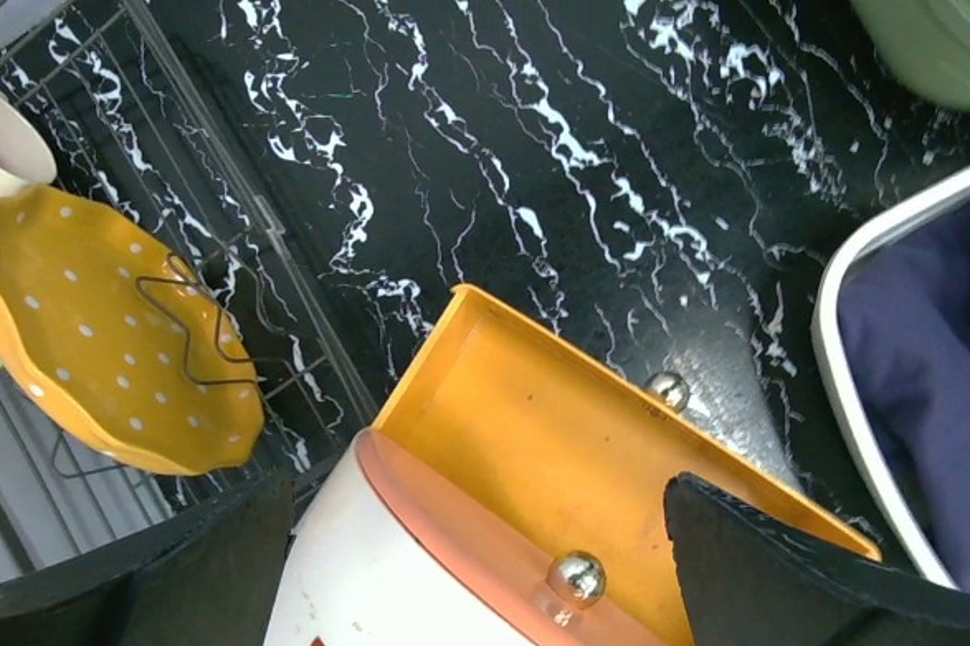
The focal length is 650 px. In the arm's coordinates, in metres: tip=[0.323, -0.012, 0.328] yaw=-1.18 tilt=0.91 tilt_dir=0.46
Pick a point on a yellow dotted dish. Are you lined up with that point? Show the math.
Yellow dotted dish: at (95, 354)
Going straight down, the gripper lands at: (517, 452)
Gap right in the image: about -0.232 m
Gap up in the image: about 0.051 m
Image right, in the arm's axes = (cos(yaw), sin(yaw)) = (cos(-1.18), sin(-1.18)) = (0.381, -0.925)
Image up, in the arm's axes = (-sin(yaw), cos(yaw)) = (0.925, 0.381)
Move = gap right * image right + gap up * image up = -0.232 * (0.381, -0.925) + 0.051 * (0.925, 0.381) = (-0.041, 0.234) m
Target = tip + move = (0.323, -0.012) + (-0.041, 0.234) = (0.282, 0.222) m
Length of the move = sqrt((-0.041)^2 + 0.234^2) = 0.238 m
Lined up (within 0.02 m)? 0.238 >= 0.02, so no
